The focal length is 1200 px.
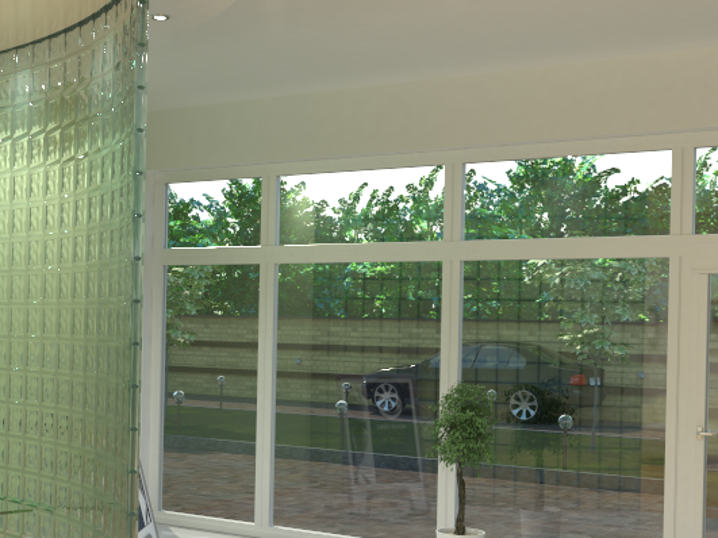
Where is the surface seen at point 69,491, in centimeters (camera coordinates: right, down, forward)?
(-160, 123, 651)

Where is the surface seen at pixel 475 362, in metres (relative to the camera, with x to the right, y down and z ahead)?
(0.83, 0.67, 8.61)

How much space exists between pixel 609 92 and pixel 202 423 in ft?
13.9

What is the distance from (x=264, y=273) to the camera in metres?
9.59

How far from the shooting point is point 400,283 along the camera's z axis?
29.4 feet

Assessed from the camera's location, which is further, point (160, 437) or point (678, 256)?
point (160, 437)

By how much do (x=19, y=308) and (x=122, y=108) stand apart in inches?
69.4

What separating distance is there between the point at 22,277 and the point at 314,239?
286 cm

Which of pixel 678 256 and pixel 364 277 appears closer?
pixel 678 256

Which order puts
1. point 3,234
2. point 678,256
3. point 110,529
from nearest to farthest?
1. point 110,529
2. point 3,234
3. point 678,256

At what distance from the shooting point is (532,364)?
8381mm

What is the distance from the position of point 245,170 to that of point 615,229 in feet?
10.3

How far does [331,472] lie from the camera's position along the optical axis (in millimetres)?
9185

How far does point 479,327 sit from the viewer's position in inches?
339

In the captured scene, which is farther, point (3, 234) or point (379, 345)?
point (379, 345)

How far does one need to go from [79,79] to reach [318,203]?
3067 mm

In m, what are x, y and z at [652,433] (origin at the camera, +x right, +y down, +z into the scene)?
(1.91, 1.08, 7.91)

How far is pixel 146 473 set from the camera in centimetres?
1009

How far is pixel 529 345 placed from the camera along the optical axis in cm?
840

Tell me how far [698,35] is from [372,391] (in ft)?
11.2

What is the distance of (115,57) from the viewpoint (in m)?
6.13

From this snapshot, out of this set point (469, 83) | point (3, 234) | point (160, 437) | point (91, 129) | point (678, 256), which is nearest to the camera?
point (91, 129)

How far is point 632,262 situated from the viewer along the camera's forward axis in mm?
8052
